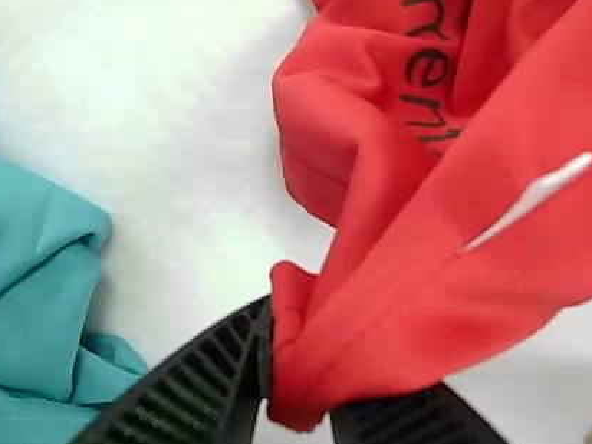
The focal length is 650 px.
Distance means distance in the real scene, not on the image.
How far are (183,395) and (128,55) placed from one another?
0.152 m

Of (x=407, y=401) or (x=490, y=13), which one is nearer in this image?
(x=407, y=401)

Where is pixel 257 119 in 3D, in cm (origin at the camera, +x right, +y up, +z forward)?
(-1.3, 3.4, 21.8)

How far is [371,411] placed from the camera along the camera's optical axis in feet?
0.343

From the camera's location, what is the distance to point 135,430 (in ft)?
0.312

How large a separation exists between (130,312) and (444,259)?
16.8 cm

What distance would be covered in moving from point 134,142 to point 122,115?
0.010 metres

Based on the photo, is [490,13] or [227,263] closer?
[490,13]

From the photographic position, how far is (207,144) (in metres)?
0.224

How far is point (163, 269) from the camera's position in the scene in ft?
0.796

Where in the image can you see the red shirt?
(516,138)

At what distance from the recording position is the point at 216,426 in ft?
0.320

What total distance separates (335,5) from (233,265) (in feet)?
0.323

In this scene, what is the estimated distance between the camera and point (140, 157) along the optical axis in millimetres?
232

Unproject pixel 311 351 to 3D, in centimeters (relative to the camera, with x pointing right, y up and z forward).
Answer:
(0.3, -2.2, 11.1)

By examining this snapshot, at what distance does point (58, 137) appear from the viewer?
23.7 cm

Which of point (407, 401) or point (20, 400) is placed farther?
point (20, 400)

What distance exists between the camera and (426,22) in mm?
178
